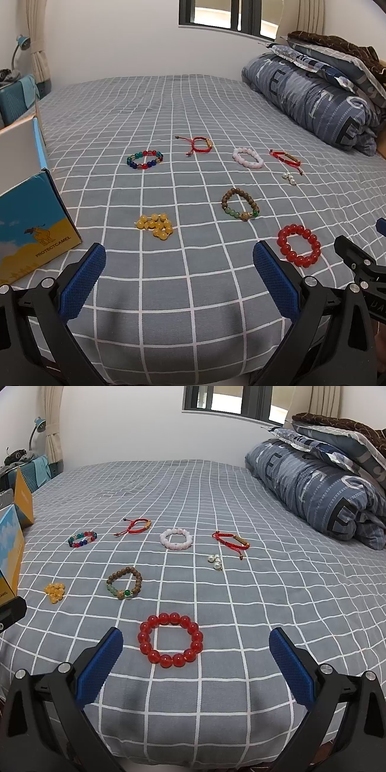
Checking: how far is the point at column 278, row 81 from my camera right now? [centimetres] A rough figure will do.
73
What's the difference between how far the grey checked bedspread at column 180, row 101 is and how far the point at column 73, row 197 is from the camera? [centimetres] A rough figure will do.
50
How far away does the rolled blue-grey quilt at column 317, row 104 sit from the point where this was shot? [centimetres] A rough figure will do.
54
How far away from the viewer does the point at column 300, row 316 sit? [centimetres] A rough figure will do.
5
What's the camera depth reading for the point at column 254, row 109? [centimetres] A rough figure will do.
76
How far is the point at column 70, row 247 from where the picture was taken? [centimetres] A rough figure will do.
18
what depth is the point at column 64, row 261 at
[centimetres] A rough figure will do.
17
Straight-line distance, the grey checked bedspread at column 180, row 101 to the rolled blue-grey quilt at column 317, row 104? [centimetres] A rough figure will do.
59
